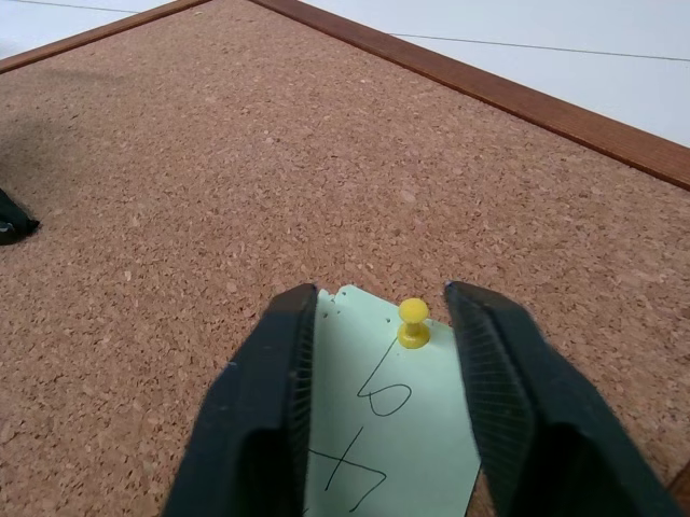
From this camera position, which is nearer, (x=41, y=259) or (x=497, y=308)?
(x=497, y=308)

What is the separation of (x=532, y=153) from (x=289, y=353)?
12.3 cm

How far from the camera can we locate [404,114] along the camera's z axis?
0.176m

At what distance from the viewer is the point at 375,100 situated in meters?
0.186

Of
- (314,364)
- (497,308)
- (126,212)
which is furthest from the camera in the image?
(126,212)

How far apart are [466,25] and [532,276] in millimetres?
210

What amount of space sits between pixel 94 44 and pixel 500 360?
0.324 metres

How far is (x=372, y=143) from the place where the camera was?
0.537 feet

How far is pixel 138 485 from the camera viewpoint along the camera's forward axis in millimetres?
90

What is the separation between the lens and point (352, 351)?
10.4cm

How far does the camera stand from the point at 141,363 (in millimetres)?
110

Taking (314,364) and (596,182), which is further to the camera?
(596,182)

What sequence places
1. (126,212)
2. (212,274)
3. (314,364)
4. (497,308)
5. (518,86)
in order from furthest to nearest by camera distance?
1. (518,86)
2. (126,212)
3. (212,274)
4. (314,364)
5. (497,308)

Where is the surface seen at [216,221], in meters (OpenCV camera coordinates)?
(-0.041, -0.012, 0.144)

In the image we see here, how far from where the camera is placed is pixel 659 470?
0.268ft

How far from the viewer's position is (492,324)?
0.073 metres

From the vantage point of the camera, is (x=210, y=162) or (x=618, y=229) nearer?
(x=618, y=229)

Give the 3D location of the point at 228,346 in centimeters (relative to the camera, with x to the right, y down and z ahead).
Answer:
(-2.9, 2.3, 11.1)

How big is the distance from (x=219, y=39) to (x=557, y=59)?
195 millimetres

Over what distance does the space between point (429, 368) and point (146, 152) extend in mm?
148

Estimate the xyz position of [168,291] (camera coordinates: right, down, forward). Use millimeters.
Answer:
(-50, 10, 125)

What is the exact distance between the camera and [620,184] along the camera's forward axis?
135mm

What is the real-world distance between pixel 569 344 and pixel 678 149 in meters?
0.094
